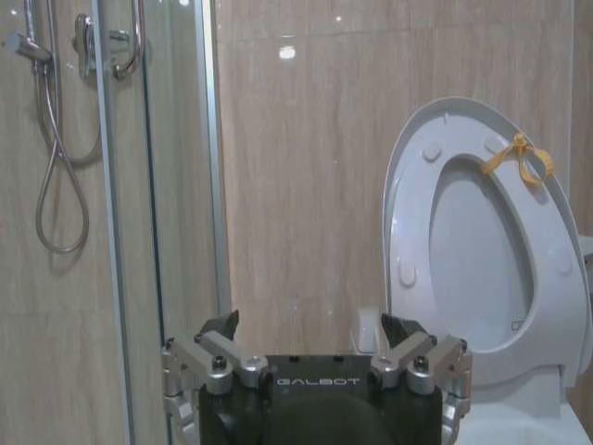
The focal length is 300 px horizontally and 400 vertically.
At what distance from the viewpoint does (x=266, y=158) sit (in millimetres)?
941

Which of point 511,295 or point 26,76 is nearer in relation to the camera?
point 511,295

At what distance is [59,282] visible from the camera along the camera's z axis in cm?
94.8

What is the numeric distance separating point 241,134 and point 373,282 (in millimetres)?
541

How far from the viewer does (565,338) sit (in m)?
0.57

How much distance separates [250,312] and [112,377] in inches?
18.44

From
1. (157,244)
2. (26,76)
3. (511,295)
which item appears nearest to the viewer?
(157,244)

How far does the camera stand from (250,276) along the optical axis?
3.153ft

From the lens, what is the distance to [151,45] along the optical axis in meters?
0.60

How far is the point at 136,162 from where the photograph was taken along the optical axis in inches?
20.93

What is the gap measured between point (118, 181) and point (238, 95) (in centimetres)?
50.7

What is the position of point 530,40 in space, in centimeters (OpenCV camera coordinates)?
(69.5, -42.3, 89.4)

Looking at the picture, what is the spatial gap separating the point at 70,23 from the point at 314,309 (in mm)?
994

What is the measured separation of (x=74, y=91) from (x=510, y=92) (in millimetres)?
1340

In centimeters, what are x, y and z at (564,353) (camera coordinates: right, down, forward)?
(51.4, 18.4, 57.6)

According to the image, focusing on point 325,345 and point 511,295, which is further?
point 325,345

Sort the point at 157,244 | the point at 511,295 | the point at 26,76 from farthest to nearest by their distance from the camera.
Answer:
1. the point at 26,76
2. the point at 511,295
3. the point at 157,244

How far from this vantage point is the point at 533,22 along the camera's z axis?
890 millimetres

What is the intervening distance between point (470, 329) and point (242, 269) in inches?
25.23

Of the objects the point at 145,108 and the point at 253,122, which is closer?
the point at 145,108

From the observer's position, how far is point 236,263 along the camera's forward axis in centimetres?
96.1

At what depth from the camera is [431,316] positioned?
0.58m

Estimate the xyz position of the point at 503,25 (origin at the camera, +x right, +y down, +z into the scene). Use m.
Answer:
(0.613, -0.456, 0.892)
